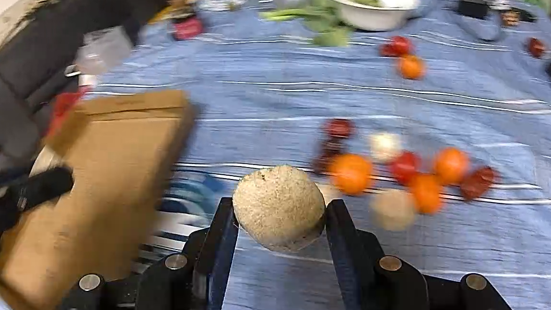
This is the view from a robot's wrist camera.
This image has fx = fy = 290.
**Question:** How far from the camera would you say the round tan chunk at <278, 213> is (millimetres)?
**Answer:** 104mm

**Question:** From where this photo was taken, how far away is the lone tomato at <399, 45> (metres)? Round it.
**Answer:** 0.37m

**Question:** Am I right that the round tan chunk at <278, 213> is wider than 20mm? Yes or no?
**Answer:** Yes

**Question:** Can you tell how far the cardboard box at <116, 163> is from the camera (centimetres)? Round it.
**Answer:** 32cm

